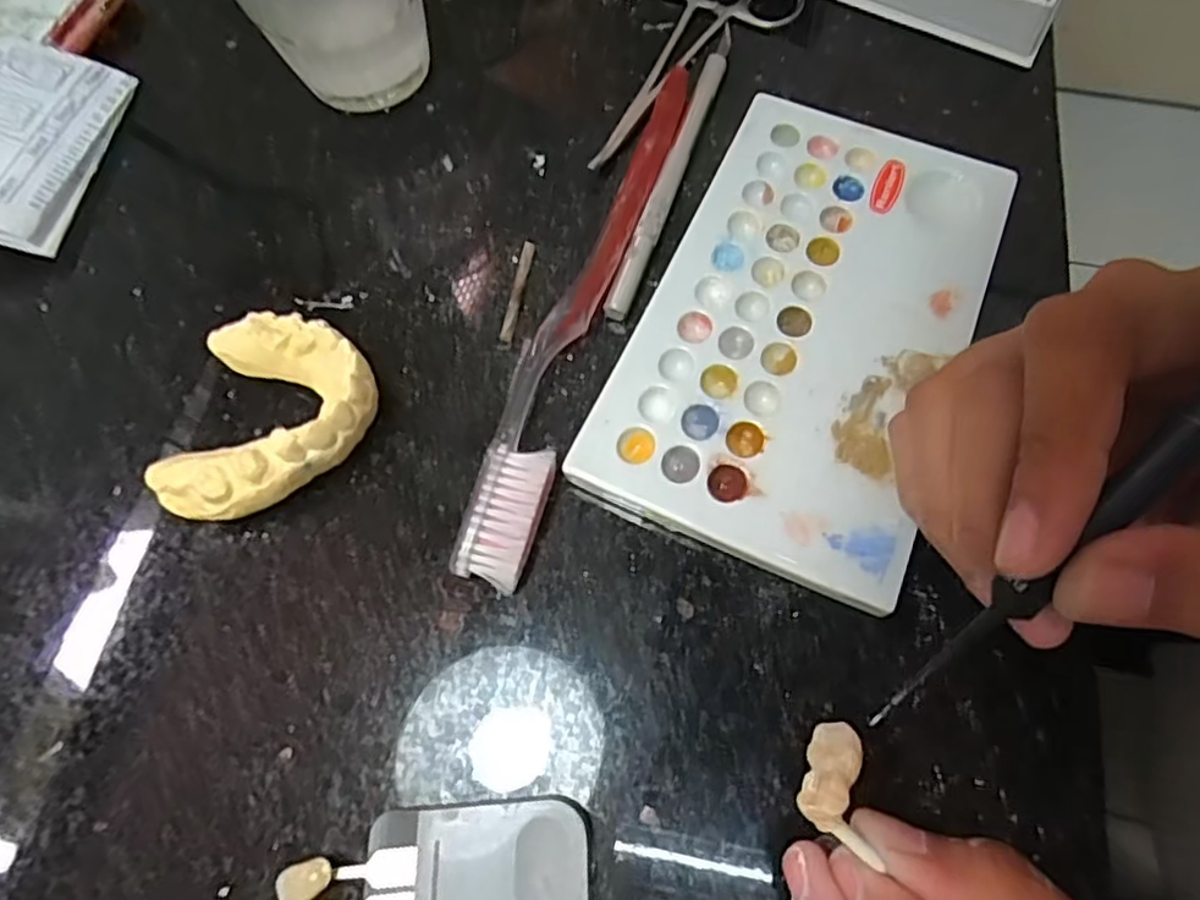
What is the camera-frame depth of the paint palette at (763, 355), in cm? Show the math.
Edge pixels: (858, 123), (726, 553)
Physical size parallel to the image plane ≈ 13.8 cm
Size in the image = √((858 − 726)² + (553 − 123)²) = 450 px
Focal length ≈ 720 px
Distance from the camera = focal length × physical size / size in the image = 720 × 13.8 / 450 = 22.1 cm
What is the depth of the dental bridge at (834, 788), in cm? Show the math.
Edge pixels: (843, 721), (872, 869)
Physical size parallel to the image plane ≈ 2.8 cm
Size in the image = √((872 − 843)² + (869 − 721)²) = 151 px
Distance from the camera = focal length × physical size / size in the image = 720 × 2.8 / 151 = 13.4 cm
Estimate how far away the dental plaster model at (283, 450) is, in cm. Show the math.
Edge pixels: (318, 318), (224, 522)
Physical size parallel to the image plane ≈ 6.3 cm
Size in the image = √((318 − 224)² + (522 − 318)²) = 225 px
Distance from the camera = focal length × physical size / size in the image = 720 × 6.3 / 225 = 20.2 cm
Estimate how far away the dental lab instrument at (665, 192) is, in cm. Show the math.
Edge pixels: (730, 28), (611, 321)
Physical size parallel to the image plane ≈ 11.0 cm
Size in the image = √((730 − 611)² + (321 − 28)²) = 316 px
Distance from the camera = focal length × physical size / size in the image = 720 × 11.0 / 316 = 25.1 cm
